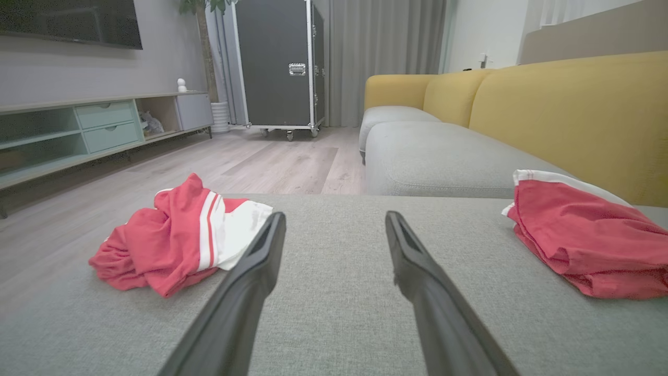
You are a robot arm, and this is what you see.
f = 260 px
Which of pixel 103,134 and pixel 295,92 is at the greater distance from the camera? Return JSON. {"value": "pixel 295,92"}
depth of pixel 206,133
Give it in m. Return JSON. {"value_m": 3.02}
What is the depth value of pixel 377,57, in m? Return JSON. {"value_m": 3.29}
